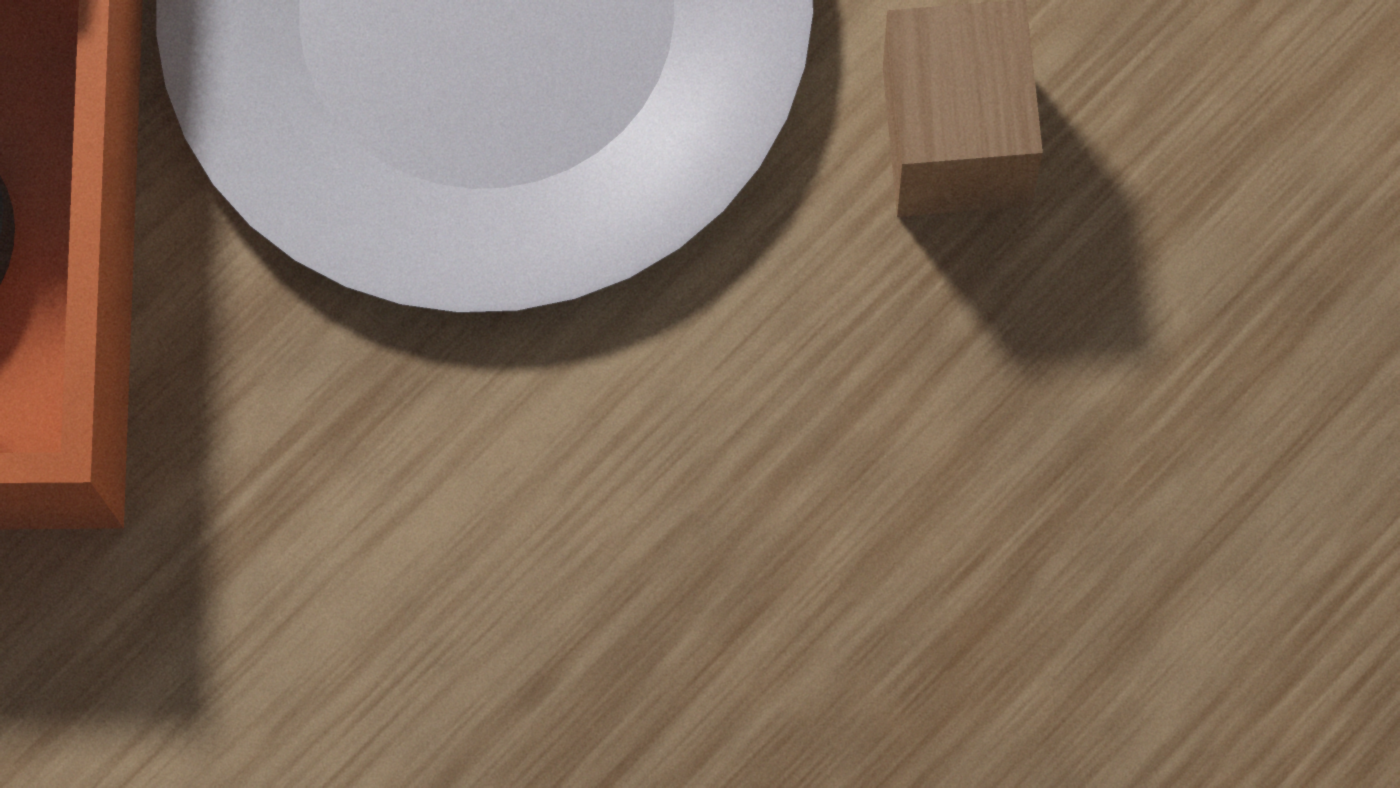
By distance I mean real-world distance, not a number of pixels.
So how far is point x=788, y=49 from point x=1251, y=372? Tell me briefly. Around 0.22 m, point to point.
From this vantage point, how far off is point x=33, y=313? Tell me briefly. Around 1.52 m.
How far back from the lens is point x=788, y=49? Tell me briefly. Somewhere near 1.52 m.
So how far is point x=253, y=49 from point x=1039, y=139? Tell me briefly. About 0.32 m apart.
